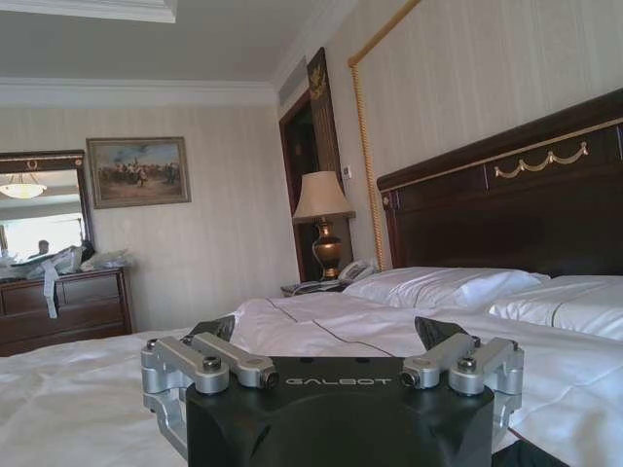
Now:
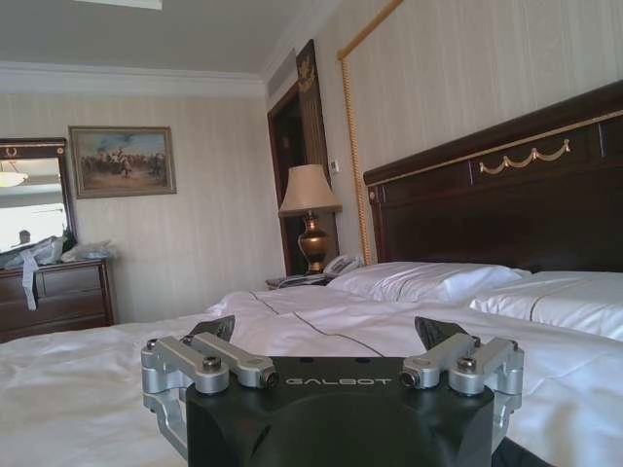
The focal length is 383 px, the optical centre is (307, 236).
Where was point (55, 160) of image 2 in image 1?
[74, 171]
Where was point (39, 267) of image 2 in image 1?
[59, 276]
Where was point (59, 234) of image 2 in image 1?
[78, 244]
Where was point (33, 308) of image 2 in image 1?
[54, 317]
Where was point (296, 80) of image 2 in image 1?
[307, 87]
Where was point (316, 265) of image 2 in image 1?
[331, 271]
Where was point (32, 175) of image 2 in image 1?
[52, 186]
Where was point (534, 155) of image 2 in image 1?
[551, 158]
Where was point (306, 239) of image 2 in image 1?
[320, 246]
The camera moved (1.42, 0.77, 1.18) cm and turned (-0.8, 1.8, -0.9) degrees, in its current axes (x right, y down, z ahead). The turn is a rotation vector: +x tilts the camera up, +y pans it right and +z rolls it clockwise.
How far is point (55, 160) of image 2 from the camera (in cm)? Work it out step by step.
Same point in image 1: (74, 171)
Lens distortion: small
With the camera's turn undone = (74, 171) rotated by (0.8, -1.8, 0.9) degrees = (58, 160)
Disparity in x = 58 - 55 = 3 px, too small to triangulate
Estimated depth ≈ 309.1 cm
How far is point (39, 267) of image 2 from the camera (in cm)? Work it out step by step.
Same point in image 1: (59, 276)
Lens distortion: small
With the camera's turn undone = (59, 276) rotated by (0.8, -1.8, 0.9) degrees = (41, 267)
Disparity in x = 41 - 39 = 2 px, too small to triangulate
Estimated depth ≈ 264.0 cm
